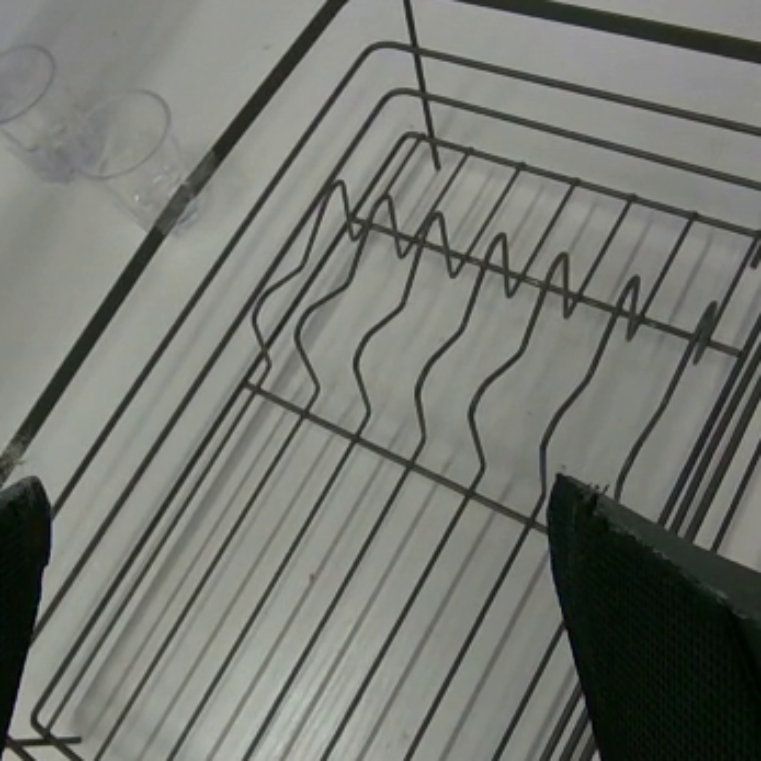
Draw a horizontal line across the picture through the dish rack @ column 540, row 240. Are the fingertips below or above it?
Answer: Below.
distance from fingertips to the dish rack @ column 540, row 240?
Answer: ~331 mm.
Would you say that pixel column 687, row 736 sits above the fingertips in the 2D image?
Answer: No.
